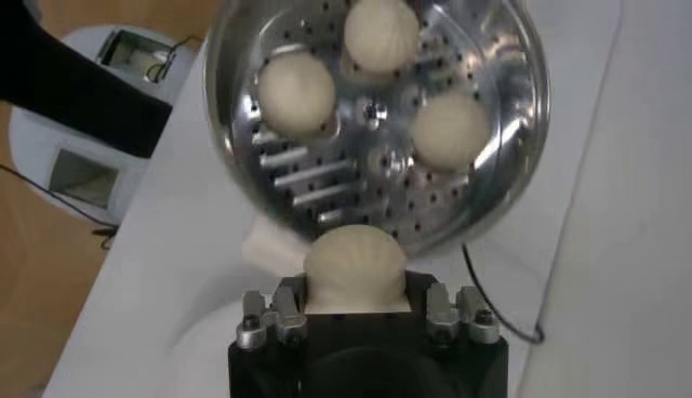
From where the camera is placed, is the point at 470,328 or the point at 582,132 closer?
the point at 470,328

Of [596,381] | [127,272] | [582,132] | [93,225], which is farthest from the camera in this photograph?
[93,225]

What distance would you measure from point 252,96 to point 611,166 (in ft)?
1.56

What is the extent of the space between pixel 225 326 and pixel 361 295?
296 millimetres

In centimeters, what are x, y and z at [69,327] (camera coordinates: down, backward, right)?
(42.6, -122.2, -96.4)

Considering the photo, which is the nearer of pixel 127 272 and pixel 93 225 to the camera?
pixel 127 272

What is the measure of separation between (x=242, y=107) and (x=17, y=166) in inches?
40.81

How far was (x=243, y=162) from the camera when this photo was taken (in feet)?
1.11

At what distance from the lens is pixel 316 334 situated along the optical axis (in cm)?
15.2

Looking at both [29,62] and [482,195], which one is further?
[29,62]

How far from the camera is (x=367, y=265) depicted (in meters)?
0.23

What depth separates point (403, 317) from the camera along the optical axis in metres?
0.17

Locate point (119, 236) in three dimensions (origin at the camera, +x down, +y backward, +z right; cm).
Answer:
(4.4, -47.3, -30.6)

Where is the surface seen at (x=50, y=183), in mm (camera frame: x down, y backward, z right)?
(-55, -988, -833)

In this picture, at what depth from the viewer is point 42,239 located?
1246 mm

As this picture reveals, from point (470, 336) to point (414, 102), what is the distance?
272mm

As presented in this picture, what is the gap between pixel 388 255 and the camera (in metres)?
0.24

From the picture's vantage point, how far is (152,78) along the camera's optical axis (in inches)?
42.74

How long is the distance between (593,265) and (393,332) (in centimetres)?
42.1

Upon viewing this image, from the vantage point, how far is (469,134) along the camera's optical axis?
0.32 metres

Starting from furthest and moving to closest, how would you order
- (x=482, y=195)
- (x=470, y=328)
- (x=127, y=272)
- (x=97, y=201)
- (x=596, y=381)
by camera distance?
(x=97, y=201), (x=127, y=272), (x=596, y=381), (x=482, y=195), (x=470, y=328)

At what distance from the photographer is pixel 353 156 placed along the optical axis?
1.171 feet

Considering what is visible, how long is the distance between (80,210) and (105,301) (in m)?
0.70
